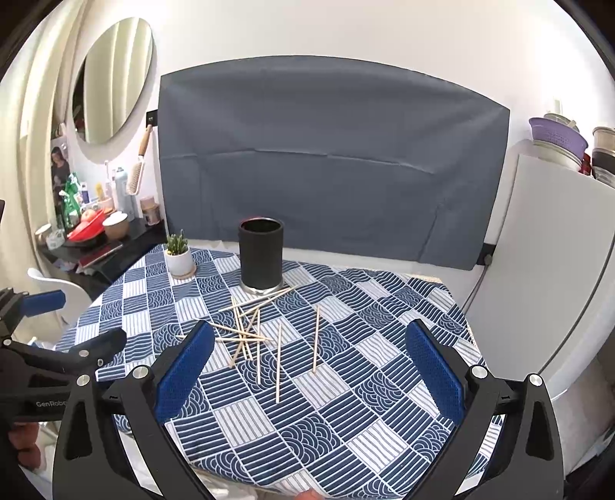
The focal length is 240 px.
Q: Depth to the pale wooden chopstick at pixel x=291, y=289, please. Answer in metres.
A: 0.600 m
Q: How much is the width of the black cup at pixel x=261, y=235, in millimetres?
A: 99 mm
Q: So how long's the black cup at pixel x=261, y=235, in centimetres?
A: 19.1 cm
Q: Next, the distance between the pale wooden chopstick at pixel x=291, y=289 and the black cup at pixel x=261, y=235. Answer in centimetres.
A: 17.2 cm
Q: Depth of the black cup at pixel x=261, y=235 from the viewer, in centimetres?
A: 50.3 cm
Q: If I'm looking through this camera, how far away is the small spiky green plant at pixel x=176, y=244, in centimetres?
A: 56.5 cm
